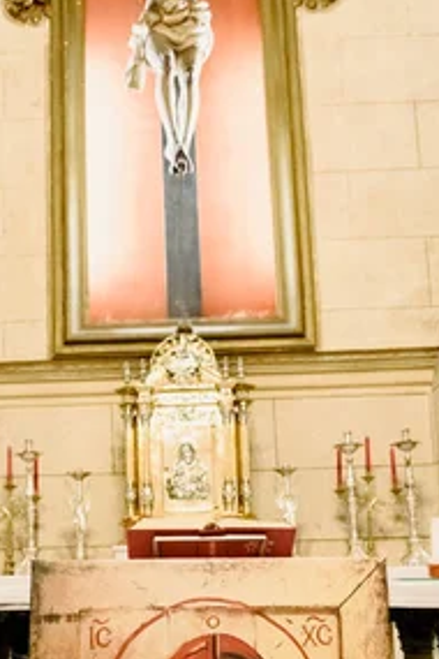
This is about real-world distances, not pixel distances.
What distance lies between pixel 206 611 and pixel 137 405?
97.1 inches

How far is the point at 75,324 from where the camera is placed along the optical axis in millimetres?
4656

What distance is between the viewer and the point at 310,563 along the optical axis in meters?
2.10

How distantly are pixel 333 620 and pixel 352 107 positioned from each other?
3.56 m

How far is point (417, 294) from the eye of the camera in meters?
4.82

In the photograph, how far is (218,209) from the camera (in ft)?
16.3

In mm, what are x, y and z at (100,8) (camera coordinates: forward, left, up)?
(5310, 643, 1703)

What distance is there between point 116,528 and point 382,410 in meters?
1.42

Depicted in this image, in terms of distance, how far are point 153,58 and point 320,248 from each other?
1275 mm

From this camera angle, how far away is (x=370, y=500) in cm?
451

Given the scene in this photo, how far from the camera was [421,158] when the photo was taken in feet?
16.5

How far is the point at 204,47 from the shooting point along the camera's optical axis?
502 cm

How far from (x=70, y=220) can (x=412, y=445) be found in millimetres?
1992

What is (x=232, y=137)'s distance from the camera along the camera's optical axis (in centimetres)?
509

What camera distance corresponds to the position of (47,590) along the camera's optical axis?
2.07 m

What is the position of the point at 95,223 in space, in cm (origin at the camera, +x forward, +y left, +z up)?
(492, 63, 53)

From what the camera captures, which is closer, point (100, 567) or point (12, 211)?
point (100, 567)

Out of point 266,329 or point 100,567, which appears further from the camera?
point 266,329

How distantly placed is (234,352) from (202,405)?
40 cm

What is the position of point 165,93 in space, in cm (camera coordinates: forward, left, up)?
(500, 28, 118)

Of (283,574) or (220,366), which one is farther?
(220,366)
